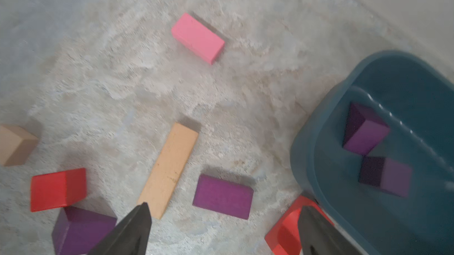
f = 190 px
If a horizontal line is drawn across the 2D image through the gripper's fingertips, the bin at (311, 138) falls above it.
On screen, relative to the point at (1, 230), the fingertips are higher.
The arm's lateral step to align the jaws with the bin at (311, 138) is 7.1cm right.
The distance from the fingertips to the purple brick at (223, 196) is 10.7cm.
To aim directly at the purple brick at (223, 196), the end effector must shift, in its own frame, down.
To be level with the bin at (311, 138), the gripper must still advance 6.7cm.
